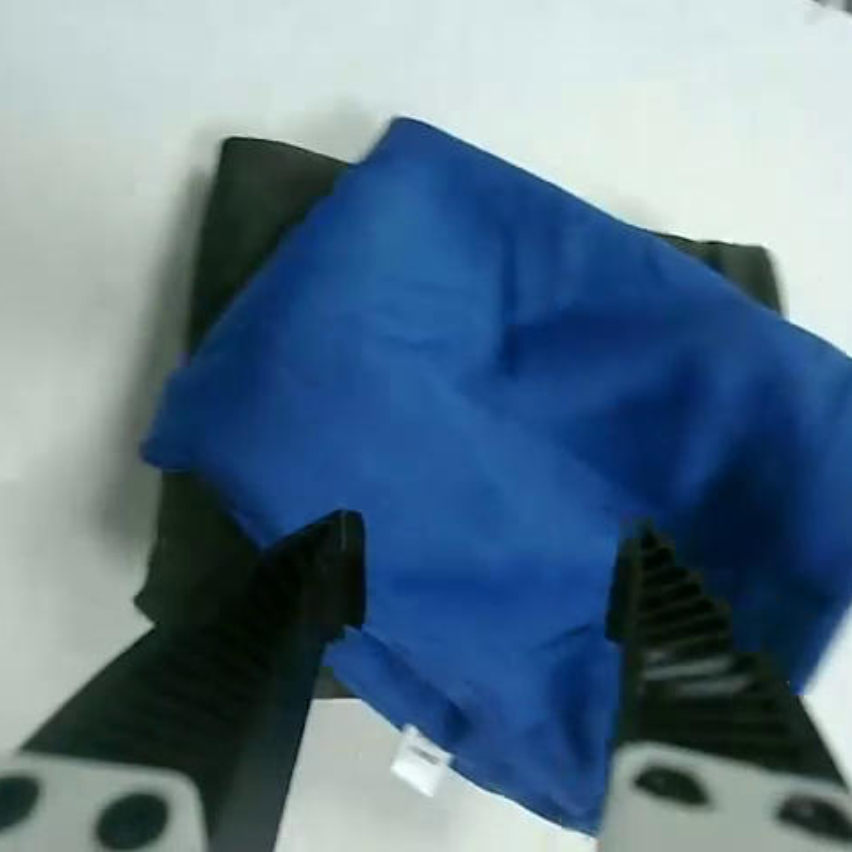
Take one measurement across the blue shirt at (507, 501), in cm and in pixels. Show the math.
True size ≈ 14.3 cm
Edge pixels: (374, 706), (673, 247)
Size in the image = √((673 - 374)² + (706 - 247)²) = 548 px
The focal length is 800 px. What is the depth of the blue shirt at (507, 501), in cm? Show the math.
Distance from the camera = focal length × true size / size in the image = 800 × 14.3 / 548 = 20.9 cm
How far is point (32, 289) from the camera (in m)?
0.23
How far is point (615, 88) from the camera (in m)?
0.28
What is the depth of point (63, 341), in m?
0.23
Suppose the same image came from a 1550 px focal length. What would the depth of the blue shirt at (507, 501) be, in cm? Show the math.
Distance from the camera = focal length × true size / size in the image = 1550 × 14.3 / 548 = 40.4 cm
